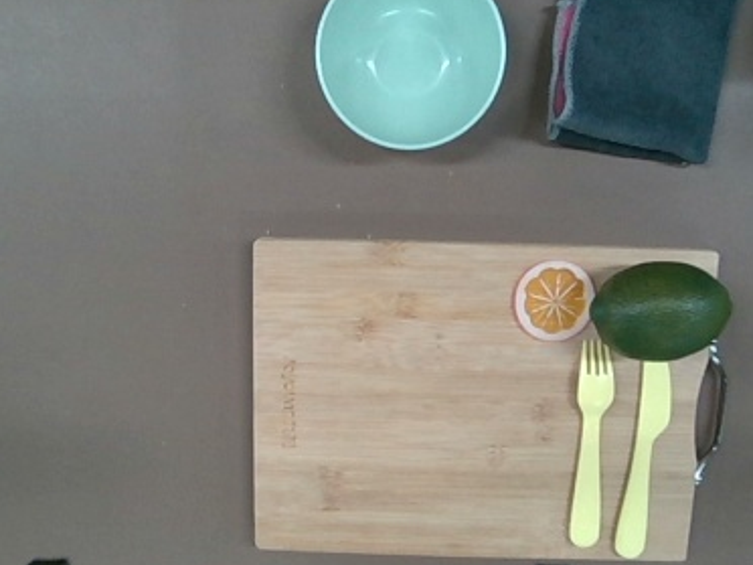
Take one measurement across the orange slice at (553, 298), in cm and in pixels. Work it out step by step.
True size ≈ 5.6 cm
Edge pixels: (553, 262), (553, 341)
Apparent size = 341 - 262 = 79 px
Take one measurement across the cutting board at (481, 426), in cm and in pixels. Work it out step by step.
True size ≈ 23.6 cm
Edge pixels: (478, 556), (486, 246)
Apparent size = √((486 - 478)² + (556 - 246)²) = 310 px
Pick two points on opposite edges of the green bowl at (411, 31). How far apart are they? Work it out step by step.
True size ≈ 12.0 cm
Edge pixels: (316, 51), (505, 51)
Apparent size = 505 - 316 = 189 px
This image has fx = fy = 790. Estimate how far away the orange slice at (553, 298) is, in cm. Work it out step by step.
Distance = focal length × true size / apparent size = 790 × 5.6 / 79 = 56.0 cm
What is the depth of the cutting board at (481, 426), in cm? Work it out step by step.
Distance = focal length × true size / apparent size = 790 × 23.6 / 310 = 60.1 cm
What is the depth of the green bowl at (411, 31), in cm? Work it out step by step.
Distance = focal length × true size / apparent size = 790 × 12.0 / 189 = 50.2 cm
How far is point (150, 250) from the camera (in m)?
0.575
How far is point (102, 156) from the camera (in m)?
0.564
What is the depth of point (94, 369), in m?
0.592
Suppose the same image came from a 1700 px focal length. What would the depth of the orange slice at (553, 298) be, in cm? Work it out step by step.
Distance = focal length × true size / apparent size = 1700 × 5.6 / 79 = 120.5 cm
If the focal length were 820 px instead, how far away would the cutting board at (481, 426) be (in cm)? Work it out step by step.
Distance = focal length × true size / apparent size = 820 × 23.6 / 310 = 62.4 cm
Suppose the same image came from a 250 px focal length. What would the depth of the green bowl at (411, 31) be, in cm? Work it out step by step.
Distance = focal length × true size / apparent size = 250 × 12.0 / 189 = 15.9 cm
